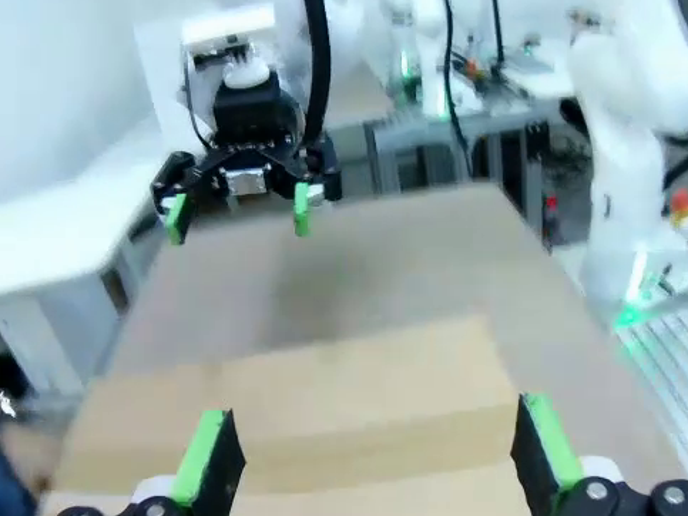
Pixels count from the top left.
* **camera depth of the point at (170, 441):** 1.1 ft
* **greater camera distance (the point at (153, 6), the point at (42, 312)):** the point at (153, 6)
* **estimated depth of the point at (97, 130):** 7.1 ft
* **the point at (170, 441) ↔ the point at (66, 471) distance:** 0.3 ft
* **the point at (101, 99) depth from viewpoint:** 7.3 ft
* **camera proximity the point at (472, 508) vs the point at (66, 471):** the point at (472, 508)
